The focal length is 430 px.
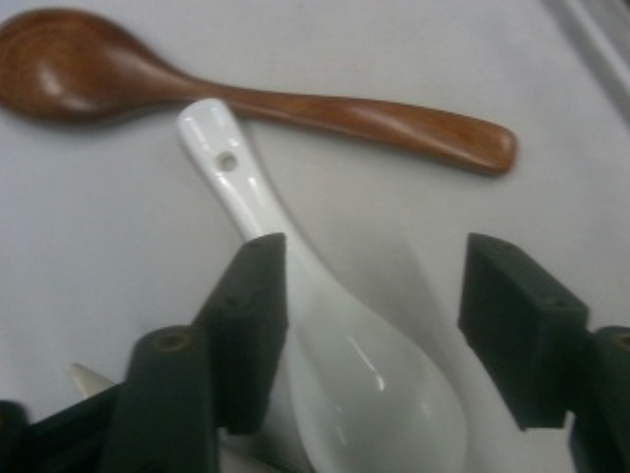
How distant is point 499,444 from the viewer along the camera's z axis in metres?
0.12

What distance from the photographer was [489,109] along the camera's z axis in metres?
0.14

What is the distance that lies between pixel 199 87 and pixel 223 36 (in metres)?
0.03

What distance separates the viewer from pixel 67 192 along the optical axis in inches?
5.66

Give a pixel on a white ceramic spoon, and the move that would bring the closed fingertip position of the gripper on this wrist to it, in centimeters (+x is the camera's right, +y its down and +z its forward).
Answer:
(353, 385), offset (-0.5, 2.7, -1.1)

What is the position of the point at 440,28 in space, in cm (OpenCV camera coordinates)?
(4.3, -7.2, 14.6)

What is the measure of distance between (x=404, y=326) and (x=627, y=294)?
68mm

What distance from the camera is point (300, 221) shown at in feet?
0.45

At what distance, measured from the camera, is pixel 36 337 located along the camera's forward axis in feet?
0.44

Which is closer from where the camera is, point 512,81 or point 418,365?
point 418,365

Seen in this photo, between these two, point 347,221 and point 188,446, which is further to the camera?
point 347,221

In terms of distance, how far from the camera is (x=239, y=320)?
0.07m

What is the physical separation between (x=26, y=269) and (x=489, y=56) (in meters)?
0.17

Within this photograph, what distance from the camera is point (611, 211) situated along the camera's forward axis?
0.424ft

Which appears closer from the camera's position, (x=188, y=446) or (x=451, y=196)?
(x=188, y=446)

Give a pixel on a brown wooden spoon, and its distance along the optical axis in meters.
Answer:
(217, 93), 0.139 meters

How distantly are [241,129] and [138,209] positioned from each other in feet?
0.14

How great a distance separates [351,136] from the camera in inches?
5.35

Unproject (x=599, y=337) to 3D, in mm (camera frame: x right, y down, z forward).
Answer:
(44, 16, 64)
